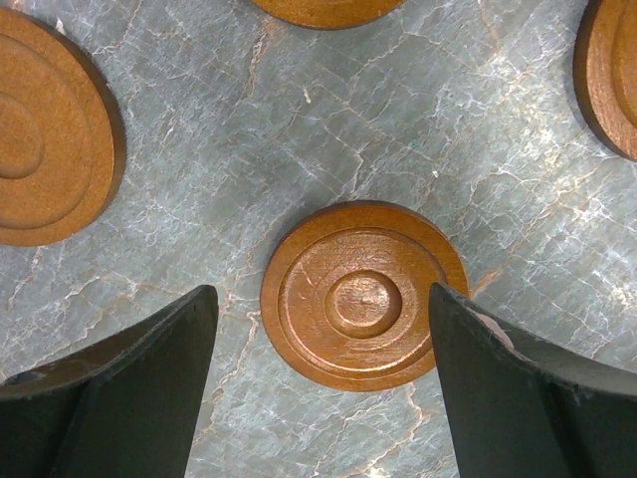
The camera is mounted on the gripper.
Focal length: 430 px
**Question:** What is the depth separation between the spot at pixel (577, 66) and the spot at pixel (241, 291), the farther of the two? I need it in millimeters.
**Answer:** Approx. 47mm

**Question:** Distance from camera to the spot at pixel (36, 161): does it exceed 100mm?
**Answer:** Yep

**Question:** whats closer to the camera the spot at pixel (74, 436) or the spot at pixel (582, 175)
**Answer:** The spot at pixel (74, 436)

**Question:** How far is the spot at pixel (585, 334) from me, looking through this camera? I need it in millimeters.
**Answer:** Approx. 239mm

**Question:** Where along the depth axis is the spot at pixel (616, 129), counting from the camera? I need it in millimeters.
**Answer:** Approx. 191mm

